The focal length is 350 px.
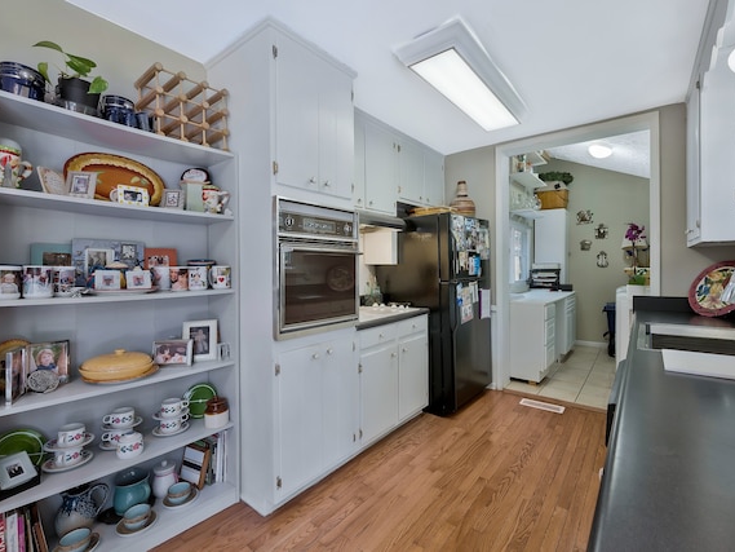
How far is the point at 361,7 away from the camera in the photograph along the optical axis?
1.62 metres

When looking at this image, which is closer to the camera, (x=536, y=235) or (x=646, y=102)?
(x=646, y=102)

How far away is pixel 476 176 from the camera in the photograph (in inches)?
141

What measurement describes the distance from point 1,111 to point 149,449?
1.49 meters

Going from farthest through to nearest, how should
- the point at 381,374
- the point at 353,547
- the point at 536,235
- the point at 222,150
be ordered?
1. the point at 536,235
2. the point at 381,374
3. the point at 222,150
4. the point at 353,547

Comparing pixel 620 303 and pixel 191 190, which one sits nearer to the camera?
pixel 191 190

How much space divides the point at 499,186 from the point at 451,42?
1.91m

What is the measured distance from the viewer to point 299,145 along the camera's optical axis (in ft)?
6.05

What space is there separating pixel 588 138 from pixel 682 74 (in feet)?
2.79

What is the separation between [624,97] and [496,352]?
7.63ft

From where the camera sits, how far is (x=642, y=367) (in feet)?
3.81

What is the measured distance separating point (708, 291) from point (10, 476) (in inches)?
145

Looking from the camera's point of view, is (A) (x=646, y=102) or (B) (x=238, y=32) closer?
(B) (x=238, y=32)

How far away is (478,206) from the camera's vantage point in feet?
11.8

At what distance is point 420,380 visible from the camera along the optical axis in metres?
2.83

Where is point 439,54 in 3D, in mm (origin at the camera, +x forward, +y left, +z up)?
(1885, -385, 1175)

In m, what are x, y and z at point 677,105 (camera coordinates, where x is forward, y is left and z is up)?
(2.61, -2.28, 1.26)

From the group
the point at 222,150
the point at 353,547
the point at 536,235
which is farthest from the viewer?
the point at 536,235

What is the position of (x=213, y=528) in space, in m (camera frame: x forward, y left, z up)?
(1.70, 0.74, -1.21)

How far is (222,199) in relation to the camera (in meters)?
1.88

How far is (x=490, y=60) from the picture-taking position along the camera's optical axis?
2.01 meters

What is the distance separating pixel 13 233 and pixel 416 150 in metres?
2.85

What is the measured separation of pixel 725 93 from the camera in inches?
69.8
